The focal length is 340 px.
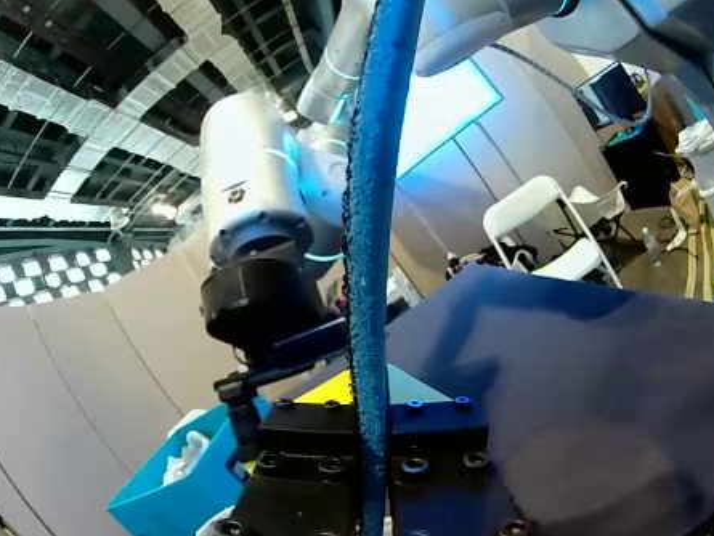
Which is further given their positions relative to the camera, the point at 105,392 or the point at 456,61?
the point at 105,392

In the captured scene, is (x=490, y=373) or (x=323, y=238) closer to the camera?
(x=323, y=238)

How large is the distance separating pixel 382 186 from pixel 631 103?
2.509m

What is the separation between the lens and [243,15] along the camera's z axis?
4252 mm

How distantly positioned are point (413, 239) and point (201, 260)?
1.724 m

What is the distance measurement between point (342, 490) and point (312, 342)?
0.558 feet

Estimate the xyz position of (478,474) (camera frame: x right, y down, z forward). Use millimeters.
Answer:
(27, 48, 64)

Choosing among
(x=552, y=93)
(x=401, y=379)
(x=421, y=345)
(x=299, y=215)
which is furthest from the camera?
(x=552, y=93)

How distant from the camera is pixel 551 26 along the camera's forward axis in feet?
1.256

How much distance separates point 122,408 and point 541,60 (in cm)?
391.9

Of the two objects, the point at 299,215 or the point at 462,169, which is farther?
the point at 462,169

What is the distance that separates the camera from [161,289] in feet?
7.975

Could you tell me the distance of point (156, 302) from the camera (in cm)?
237.2

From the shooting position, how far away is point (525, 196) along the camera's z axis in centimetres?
143.7

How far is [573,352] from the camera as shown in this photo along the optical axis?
35.2cm

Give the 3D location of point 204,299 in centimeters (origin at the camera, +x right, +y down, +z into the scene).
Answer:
(-9.2, 2.0, 19.1)

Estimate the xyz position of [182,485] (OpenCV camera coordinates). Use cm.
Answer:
(-25.8, 32.4, 37.4)

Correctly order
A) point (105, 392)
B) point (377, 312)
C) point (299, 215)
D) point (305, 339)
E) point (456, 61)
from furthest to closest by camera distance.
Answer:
point (105, 392) → point (456, 61) → point (299, 215) → point (305, 339) → point (377, 312)

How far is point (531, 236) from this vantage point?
1.995 m

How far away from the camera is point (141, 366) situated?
6.870ft

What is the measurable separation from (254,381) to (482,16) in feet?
1.368

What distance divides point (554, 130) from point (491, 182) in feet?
2.167

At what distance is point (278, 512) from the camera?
57 millimetres
